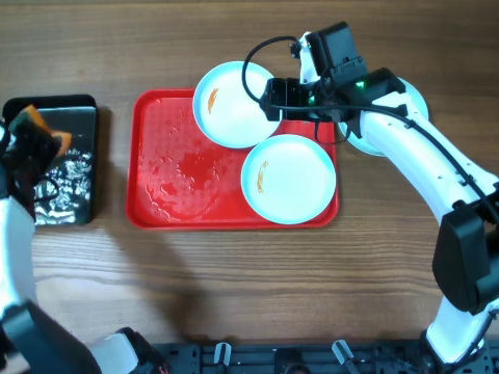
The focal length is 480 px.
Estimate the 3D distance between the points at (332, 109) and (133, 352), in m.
0.440
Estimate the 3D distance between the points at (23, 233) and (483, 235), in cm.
49.1
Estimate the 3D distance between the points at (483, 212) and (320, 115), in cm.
31.1
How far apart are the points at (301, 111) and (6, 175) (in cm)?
42.1
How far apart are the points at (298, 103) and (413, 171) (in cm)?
27.0
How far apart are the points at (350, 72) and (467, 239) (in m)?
0.289
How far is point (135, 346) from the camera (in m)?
0.697
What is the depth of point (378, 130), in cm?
56.2
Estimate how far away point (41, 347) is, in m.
0.411
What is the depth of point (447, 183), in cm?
48.0
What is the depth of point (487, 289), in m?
0.477
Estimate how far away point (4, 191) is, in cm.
54.9
